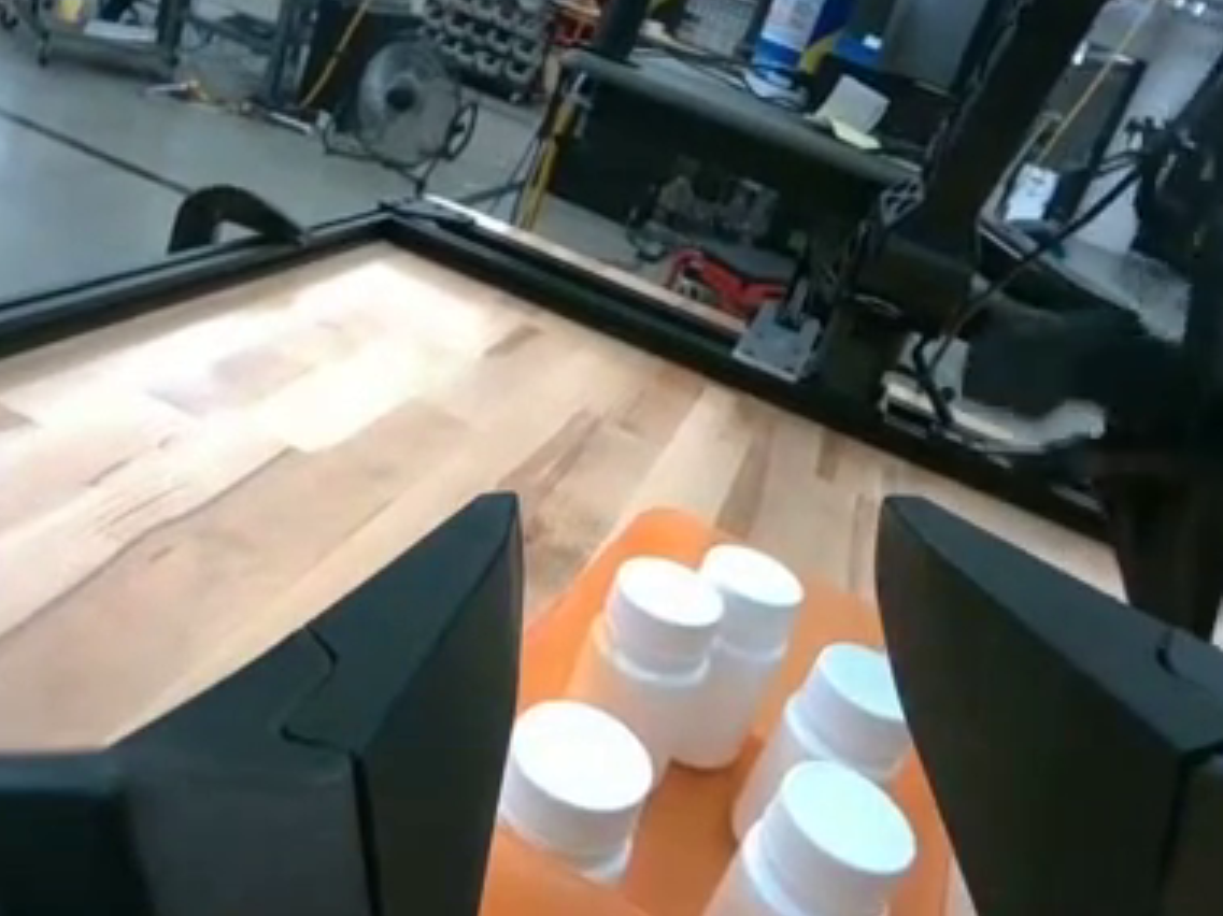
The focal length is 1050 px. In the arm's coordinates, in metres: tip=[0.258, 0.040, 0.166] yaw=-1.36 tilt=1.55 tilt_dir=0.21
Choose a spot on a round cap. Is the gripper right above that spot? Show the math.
Round cap: at (576, 782)
Going straight down, the gripper lands: below the picture
Gap right in the picture ≈ 0.021 m
Gap up in the picture ≈ 0.094 m
Picture right, in the arm's axes = (cos(yaw), sin(yaw)) = (cos(-1.36), sin(-1.36)) = (0.209, -0.978)
Picture up, in the arm's axes = (-sin(yaw), cos(yaw)) = (0.978, 0.209)
Move = gap right * picture right + gap up * picture up = 0.021 * (0.209, -0.978) + 0.094 * (0.978, 0.209) = (0.096, -0.001) m
Target = tip + move = (0.258, 0.040) + (0.096, -0.001) = (0.354, 0.039) m
Distance to move = sqrt(0.096^2 + (-0.001)^2) = 0.096 m
Lined up (within 0.02 m)? 0.096 >= 0.02, so no
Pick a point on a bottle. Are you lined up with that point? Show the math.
Bottle: at (747, 575)
Going straight down, the gripper lands: below the picture
Gap right in the picture ≈ 0.078 m
Gap up in the picture ≈ 0.210 m
Picture right, in the arm's axes = (cos(yaw), sin(yaw)) = (cos(-1.36), sin(-1.36)) = (0.209, -0.978)
Picture up, in the arm's axes = (-sin(yaw), cos(yaw)) = (0.978, 0.209)
Move = gap right * picture right + gap up * picture up = 0.078 * (0.209, -0.978) + 0.210 * (0.978, 0.209) = (0.222, -0.032) m
Target = tip + move = (0.258, 0.040) + (0.222, -0.032) = (0.480, 0.008) m
Distance to move = sqrt(0.222^2 + (-0.032)^2) = 0.224 m
Lined up (within 0.02 m)? 0.224 >= 0.02, so no
